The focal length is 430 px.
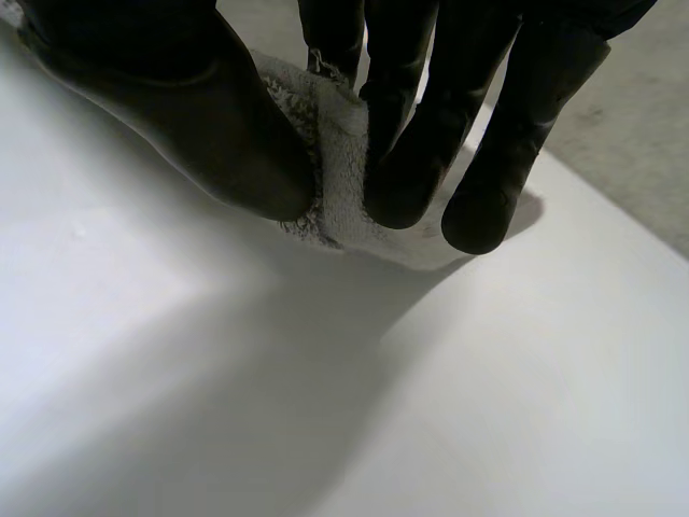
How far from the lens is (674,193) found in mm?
545

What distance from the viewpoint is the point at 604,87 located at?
55.6 cm

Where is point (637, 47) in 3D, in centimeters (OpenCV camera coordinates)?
(37.0, -25.8, 52.3)

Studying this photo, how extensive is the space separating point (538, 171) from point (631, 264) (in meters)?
0.157

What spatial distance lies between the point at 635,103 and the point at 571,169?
10.8 centimetres

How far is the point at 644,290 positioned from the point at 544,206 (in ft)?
0.431

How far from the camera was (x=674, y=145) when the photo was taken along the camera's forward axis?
1.740 ft

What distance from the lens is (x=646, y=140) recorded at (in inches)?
21.48

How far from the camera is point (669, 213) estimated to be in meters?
0.554

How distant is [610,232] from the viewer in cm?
50.6

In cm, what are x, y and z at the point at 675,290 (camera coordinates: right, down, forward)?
(37.2, 3.9, 46.7)

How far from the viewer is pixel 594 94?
1.854 ft

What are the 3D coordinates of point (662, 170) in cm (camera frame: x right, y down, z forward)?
(41.8, -10.9, 54.5)

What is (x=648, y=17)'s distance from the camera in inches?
20.05

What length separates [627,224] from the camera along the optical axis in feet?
1.777
